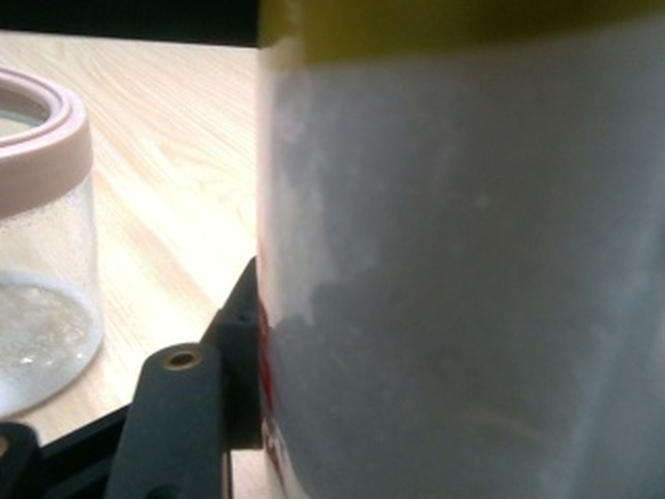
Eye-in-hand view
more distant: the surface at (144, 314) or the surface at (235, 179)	surface at (235, 179)
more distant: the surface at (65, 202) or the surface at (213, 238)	surface at (213, 238)
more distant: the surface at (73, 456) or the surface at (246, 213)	surface at (246, 213)
